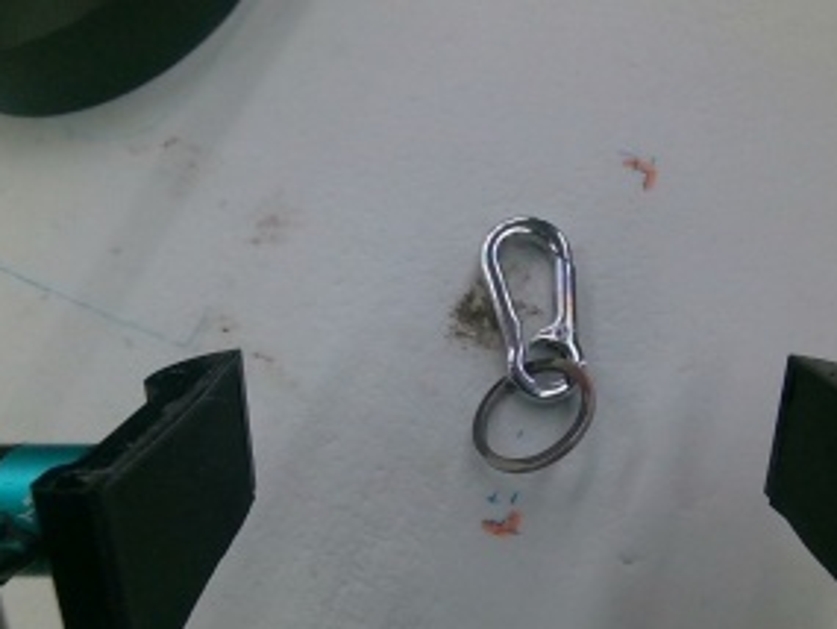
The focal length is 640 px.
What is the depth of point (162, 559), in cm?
7.6
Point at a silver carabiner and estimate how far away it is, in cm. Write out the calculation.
Position in the image: (530, 227)
Opposite edges: (498, 319), (574, 300)
Span in pixels = √((574 - 498)² + (319 - 300)²) = 78 px
True span ≈ 2.0 cm
Distance from the camera = focal length · true span / span in pixels = 640 · 2.0 / 78 = 16.4 cm
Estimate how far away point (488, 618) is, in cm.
14.0
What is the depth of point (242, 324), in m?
0.180
